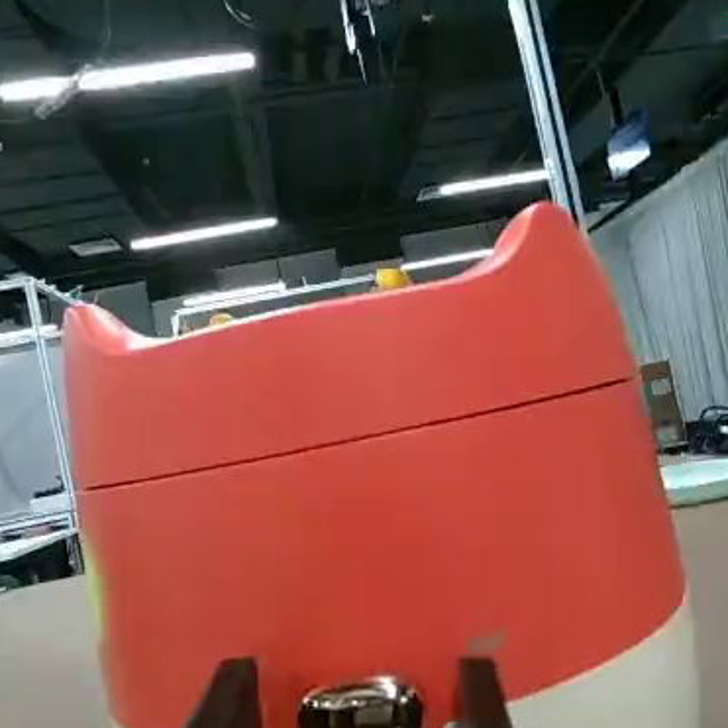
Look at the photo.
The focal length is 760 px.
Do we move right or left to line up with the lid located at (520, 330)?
right

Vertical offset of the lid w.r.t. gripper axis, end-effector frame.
up 7.3 cm

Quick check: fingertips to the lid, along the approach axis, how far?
around 2.2 cm

